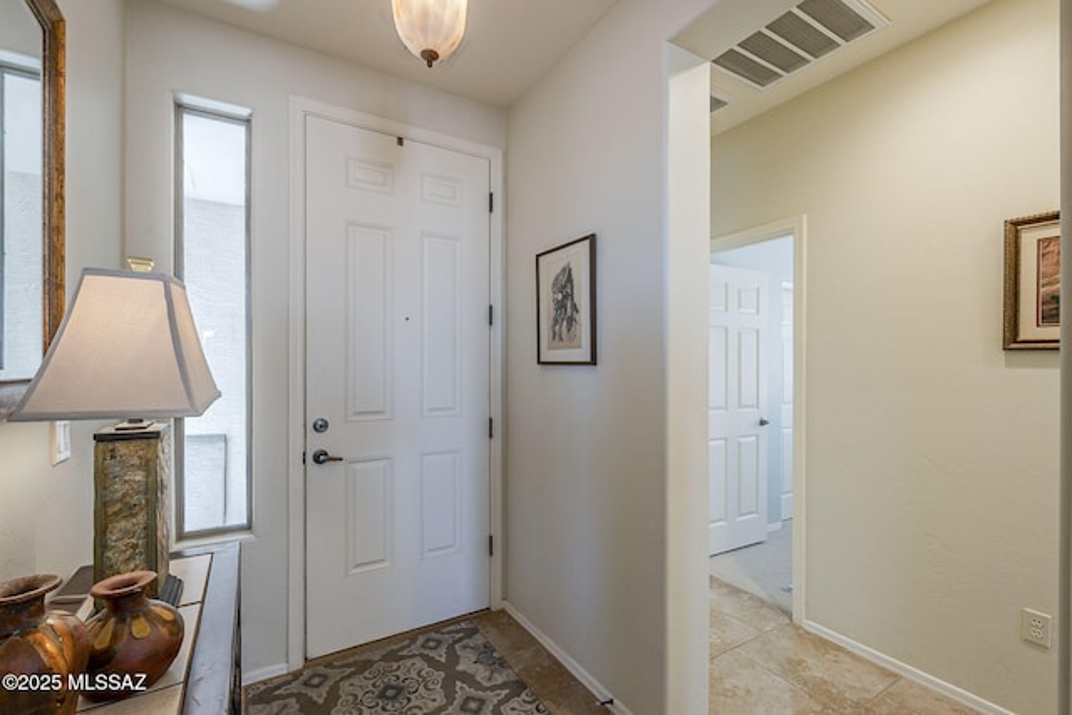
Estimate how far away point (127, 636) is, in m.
0.757
